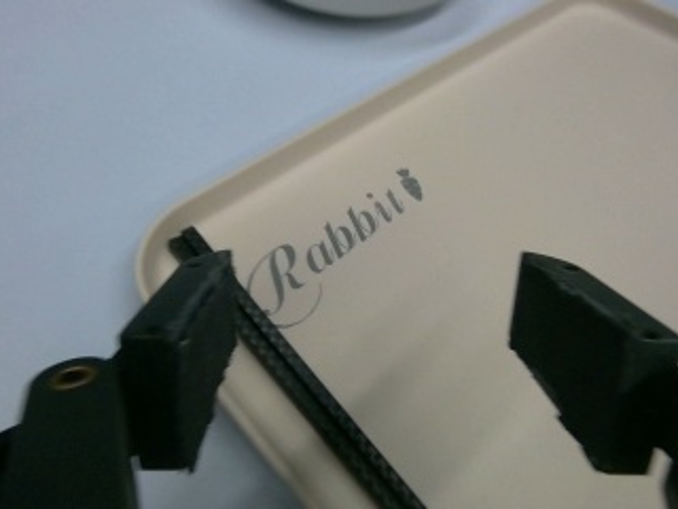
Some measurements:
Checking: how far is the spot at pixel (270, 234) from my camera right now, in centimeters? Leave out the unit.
19.8
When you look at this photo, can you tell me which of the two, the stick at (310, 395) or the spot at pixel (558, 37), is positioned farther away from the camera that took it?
spot at pixel (558, 37)
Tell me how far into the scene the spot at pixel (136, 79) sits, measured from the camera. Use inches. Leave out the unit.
9.9
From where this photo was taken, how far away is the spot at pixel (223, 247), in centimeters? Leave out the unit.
19.2
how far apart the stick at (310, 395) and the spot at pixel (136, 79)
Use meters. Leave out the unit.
0.201
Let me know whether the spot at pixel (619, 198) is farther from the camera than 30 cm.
no
